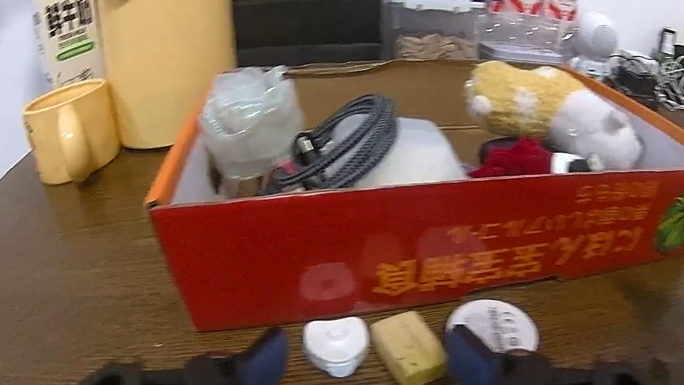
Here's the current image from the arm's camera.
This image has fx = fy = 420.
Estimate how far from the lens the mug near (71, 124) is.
10.6 inches
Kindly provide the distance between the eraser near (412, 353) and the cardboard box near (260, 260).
2.8 inches
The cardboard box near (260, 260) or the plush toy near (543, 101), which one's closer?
the cardboard box
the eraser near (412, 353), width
1.0 inches
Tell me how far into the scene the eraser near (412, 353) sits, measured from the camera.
6.4 inches
